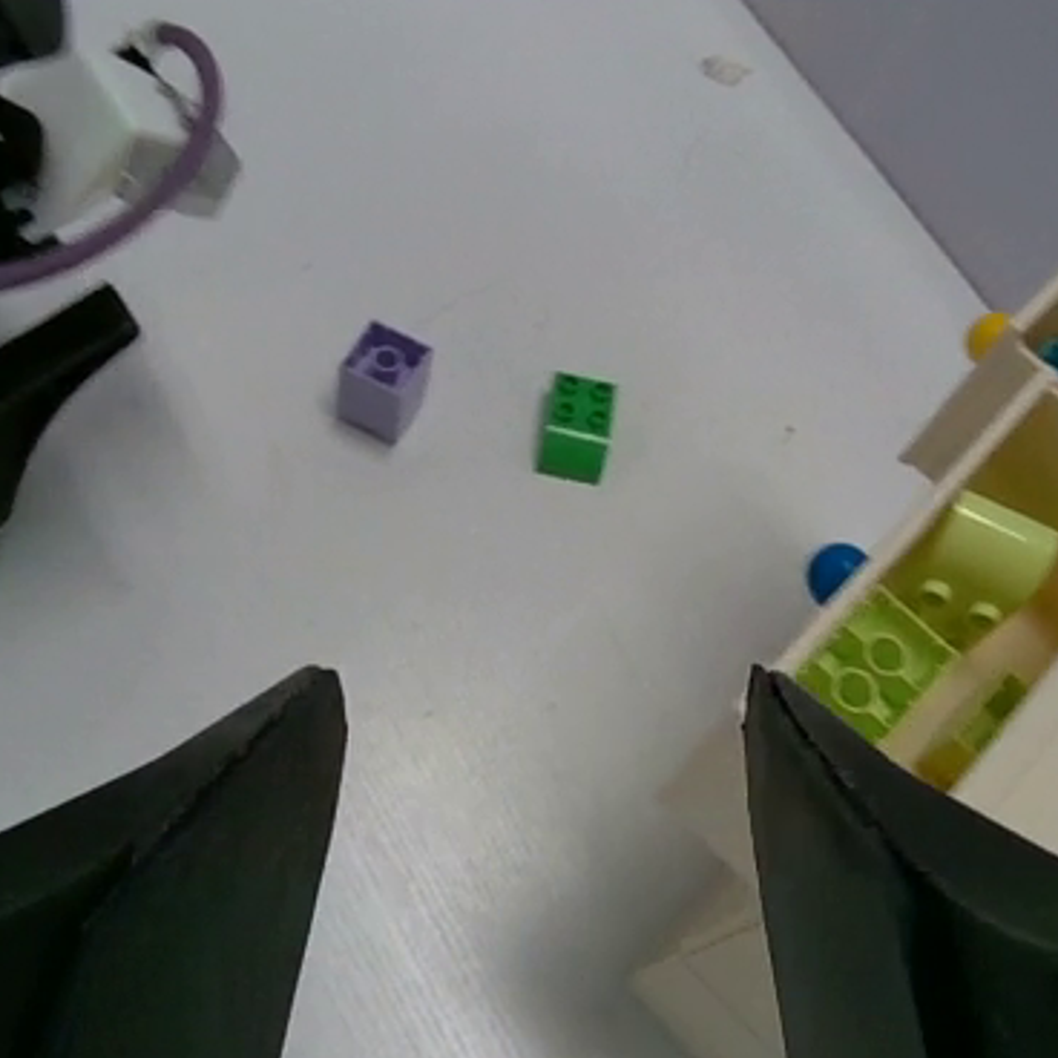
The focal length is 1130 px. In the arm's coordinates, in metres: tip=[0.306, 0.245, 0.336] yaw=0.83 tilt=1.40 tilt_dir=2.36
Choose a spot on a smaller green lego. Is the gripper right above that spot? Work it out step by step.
Smaller green lego: at (579, 409)
Spot straight below the gripper: (385, 1014)
Error right in the picture ≈ 0.064 m
Error up in the picture ≈ 0.270 m
Picture right, in the arm's axes = (cos(yaw), sin(yaw)) = (cos(0.83), sin(0.83)) = (0.675, 0.738)
Picture up, in the arm's axes = (-sin(yaw), cos(yaw)) = (-0.738, 0.675)
Move = error right × picture right + error up × picture up = 0.064 × (0.675, 0.738) + 0.270 × (-0.738, 0.675) = (-0.156, 0.229) m
Goal = tip + move = (0.306, 0.245) + (-0.156, 0.229) = (0.150, 0.474) m
Distance to move = √((-0.156)² + 0.229²) = 0.277 m
Lined up (within 0.02 m)? 0.277 ≥ 0.02, so no
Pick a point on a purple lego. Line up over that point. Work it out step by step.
Purple lego: at (389, 366)
Spot straight below the gripper: (385, 1014)
Error right in the picture ≈ -0.026 m
Error up in the picture ≈ 0.272 m
Picture right, in the arm's axes = (cos(yaw), sin(yaw)) = (cos(0.83), sin(0.83)) = (0.675, 0.738)
Picture up, in the arm's axes = (-sin(yaw), cos(yaw)) = (-0.738, 0.675)
Move = error right × picture right + error up × picture up = -0.026 × (0.675, 0.738) + 0.272 × (-0.738, 0.675) = (-0.218, 0.164) m
Goal = tip + move = (0.306, 0.245) + (-0.218, 0.164) = (0.088, 0.409) m
Distance to move = √((-0.218)² + 0.164²) = 0.273 m
Lined up before moving (within 0.02 m)? 0.273 ≥ 0.02, so no
